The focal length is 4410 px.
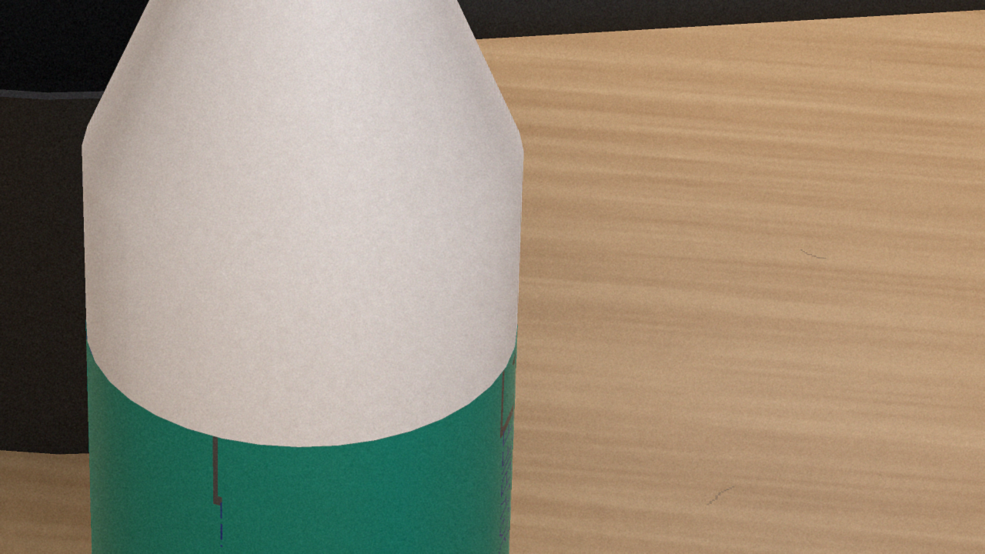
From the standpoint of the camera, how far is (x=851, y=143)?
3.703 ft

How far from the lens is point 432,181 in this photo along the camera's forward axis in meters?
0.733

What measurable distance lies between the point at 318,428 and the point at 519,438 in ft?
0.888

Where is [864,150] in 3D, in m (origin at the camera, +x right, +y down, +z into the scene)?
(0.095, -0.032, 1.126)

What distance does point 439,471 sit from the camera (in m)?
0.761

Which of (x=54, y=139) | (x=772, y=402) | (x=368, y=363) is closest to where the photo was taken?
(x=368, y=363)

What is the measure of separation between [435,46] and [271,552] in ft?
0.308

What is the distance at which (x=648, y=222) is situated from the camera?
1.094 meters

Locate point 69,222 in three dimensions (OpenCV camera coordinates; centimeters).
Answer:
(-9.3, -1.2, 96.8)

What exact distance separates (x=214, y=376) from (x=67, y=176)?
0.744 feet

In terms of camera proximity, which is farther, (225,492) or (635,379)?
(635,379)

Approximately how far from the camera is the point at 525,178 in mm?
1110

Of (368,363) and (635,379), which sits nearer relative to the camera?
(368,363)

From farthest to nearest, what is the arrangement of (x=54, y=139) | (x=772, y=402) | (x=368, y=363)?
(x=772, y=402) → (x=54, y=139) → (x=368, y=363)

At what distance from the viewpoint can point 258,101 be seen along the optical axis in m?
0.724

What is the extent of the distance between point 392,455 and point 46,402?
10.09 inches

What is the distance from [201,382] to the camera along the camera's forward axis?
2.441 ft

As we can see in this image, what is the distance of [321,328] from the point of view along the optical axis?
73.4 cm

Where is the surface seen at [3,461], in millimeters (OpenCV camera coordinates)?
(-111, 42, 1000)

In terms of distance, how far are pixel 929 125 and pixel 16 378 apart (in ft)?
0.888

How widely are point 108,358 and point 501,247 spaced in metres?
0.071

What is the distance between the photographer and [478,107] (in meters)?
0.743

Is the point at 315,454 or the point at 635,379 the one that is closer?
the point at 315,454
